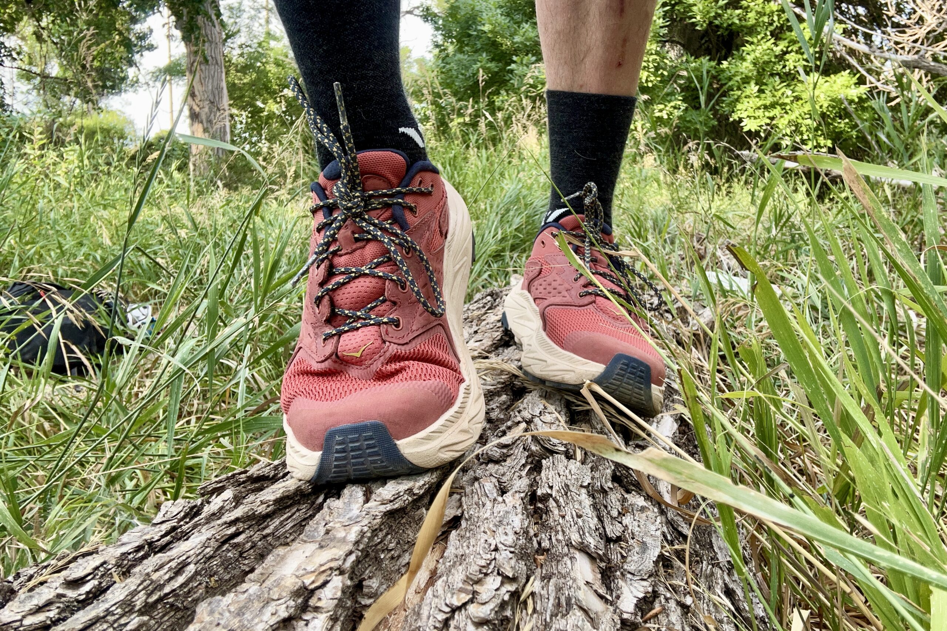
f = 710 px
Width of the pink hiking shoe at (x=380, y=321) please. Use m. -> 0.113 m
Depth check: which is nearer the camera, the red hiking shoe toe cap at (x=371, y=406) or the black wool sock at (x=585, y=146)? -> the red hiking shoe toe cap
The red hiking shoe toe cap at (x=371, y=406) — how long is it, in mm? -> 106 mm
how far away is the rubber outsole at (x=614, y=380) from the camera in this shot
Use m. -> 0.529 m
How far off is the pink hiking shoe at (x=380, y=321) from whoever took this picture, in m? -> 0.498 m
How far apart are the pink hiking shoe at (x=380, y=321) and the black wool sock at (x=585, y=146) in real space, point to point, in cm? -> 27.8 cm
